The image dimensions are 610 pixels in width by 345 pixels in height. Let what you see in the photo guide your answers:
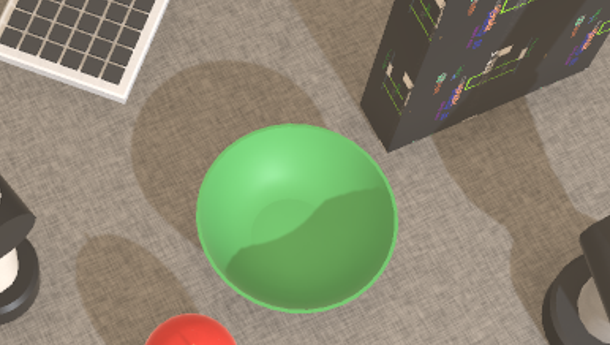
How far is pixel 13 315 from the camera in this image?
122.5cm

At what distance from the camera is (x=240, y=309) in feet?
4.152

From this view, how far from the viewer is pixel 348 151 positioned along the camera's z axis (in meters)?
1.284

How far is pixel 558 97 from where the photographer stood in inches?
54.21

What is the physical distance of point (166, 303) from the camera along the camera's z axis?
126.0 centimetres

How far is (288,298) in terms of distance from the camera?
1.255 meters

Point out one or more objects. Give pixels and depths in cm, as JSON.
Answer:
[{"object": "bowl", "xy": [297, 219], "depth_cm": 129.8}]

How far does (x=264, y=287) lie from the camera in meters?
1.262

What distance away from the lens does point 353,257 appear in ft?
4.202
